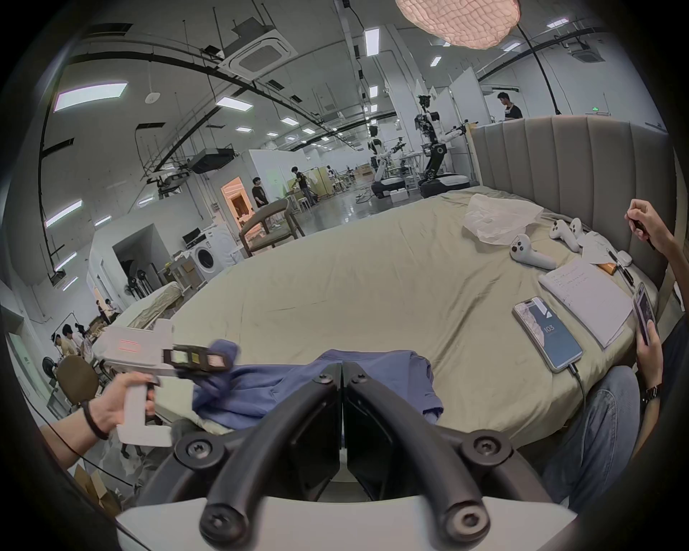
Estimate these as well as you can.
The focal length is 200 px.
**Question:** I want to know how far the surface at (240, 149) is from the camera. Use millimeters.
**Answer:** 6422mm.

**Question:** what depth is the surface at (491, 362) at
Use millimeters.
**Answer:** 235mm.

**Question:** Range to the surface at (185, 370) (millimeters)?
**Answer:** 235mm.

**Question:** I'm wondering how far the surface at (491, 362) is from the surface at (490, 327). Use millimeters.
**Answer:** 71mm.

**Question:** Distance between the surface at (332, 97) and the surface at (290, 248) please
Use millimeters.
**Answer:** 8291mm.

